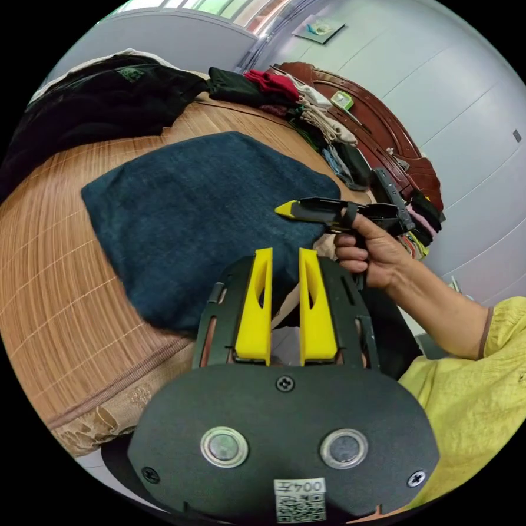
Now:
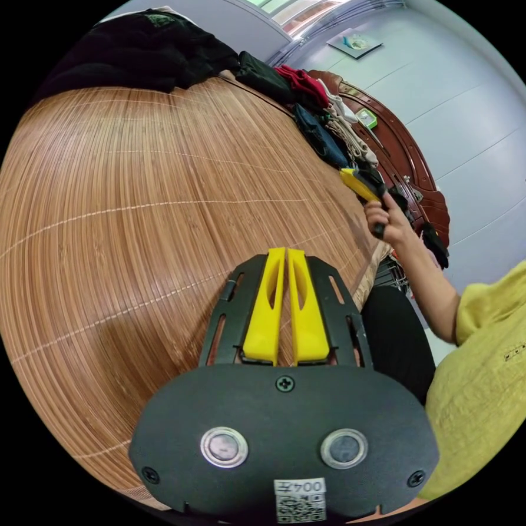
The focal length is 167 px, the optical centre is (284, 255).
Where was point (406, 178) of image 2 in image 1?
[389, 150]
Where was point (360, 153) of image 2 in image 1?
[335, 136]
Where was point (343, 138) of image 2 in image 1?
[318, 126]
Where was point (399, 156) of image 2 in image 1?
[380, 131]
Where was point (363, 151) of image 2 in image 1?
[338, 134]
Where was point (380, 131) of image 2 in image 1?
[358, 110]
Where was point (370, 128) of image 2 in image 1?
[347, 109]
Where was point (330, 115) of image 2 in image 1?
[303, 106]
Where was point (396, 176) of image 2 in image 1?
[379, 150]
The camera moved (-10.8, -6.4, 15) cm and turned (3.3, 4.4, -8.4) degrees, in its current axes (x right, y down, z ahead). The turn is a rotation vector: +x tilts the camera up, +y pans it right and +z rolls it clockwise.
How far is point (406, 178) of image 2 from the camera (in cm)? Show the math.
Match in image 1: (389, 150)
Lens distortion: too large to triangulate
Depth by eye ≈ 131.4 cm
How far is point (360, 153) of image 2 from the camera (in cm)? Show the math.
Match in image 1: (335, 136)
Lens distortion: too large to triangulate
Depth by eye ≈ 97.7 cm
